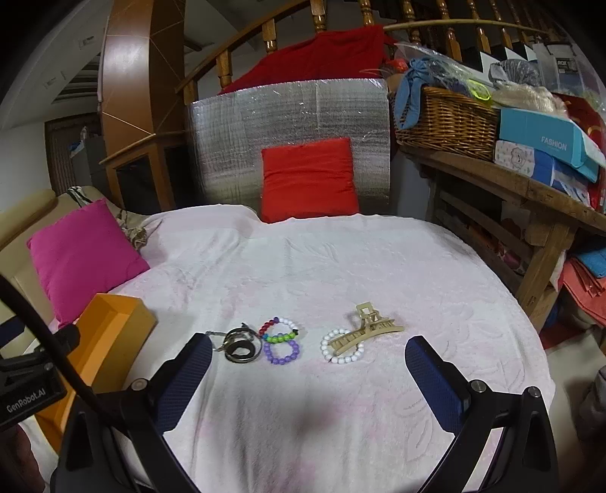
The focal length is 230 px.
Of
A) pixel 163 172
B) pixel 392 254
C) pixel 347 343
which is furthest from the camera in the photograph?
pixel 163 172

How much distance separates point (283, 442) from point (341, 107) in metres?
1.15

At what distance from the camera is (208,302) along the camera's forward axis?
17.61 inches

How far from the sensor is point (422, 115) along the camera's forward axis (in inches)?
22.14

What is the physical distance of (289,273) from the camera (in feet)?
1.67

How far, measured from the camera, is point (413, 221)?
725 millimetres

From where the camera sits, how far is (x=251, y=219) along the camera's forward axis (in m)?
0.79

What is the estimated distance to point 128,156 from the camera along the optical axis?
79.5cm

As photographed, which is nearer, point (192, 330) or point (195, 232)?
point (192, 330)

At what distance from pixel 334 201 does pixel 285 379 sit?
0.75 m

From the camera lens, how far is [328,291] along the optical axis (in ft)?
1.45

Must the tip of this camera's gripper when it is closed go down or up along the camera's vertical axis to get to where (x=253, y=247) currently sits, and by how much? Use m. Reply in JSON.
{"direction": "up", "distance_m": 0.093}

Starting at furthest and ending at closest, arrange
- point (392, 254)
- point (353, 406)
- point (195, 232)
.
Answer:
1. point (195, 232)
2. point (392, 254)
3. point (353, 406)

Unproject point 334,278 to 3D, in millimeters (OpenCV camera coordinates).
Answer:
(56, 23, 476)

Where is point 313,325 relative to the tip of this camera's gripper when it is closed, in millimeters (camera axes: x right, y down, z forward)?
(10, 57, 244)

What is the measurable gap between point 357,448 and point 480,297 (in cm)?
37.9

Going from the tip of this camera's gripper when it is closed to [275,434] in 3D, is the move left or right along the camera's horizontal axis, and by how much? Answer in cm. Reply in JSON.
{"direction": "left", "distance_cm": 3.9}

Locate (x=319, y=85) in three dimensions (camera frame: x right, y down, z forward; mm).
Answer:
(54, -820, 814)

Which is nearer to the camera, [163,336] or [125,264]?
[163,336]

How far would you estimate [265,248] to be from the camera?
639 mm

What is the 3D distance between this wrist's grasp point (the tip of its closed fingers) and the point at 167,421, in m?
0.09

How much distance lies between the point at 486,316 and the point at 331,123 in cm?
98.0

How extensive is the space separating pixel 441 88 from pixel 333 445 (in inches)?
34.37

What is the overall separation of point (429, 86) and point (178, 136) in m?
1.13

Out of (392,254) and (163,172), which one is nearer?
(392,254)

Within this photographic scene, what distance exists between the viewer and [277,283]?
47.5 centimetres

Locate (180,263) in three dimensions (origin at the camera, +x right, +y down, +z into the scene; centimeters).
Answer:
(-37.9, -1.3, 62.7)
